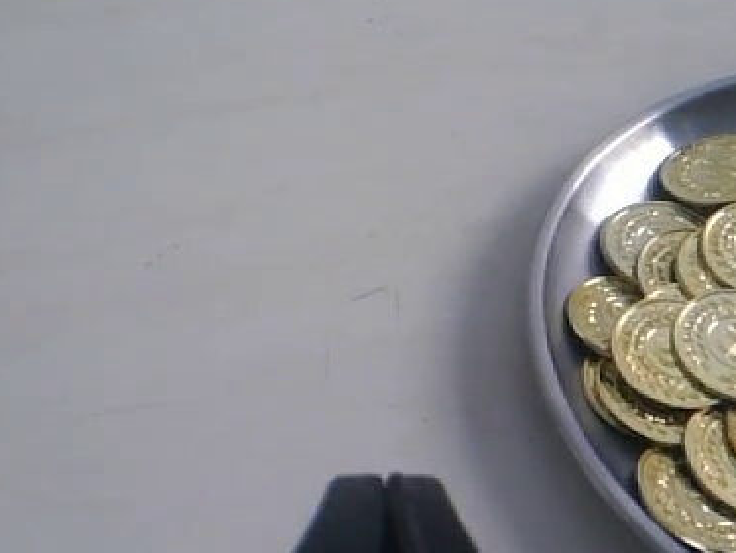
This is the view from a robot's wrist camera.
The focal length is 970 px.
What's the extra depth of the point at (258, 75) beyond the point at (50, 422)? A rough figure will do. 9 centimeters
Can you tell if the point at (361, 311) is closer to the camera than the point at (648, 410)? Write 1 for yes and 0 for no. 0
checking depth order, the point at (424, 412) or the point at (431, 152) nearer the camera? the point at (424, 412)
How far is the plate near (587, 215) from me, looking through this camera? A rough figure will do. 28 centimeters
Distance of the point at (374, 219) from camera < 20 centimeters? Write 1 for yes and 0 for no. 0
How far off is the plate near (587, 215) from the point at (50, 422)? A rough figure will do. 16 centimeters
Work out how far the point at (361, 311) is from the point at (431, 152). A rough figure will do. 7 centimeters
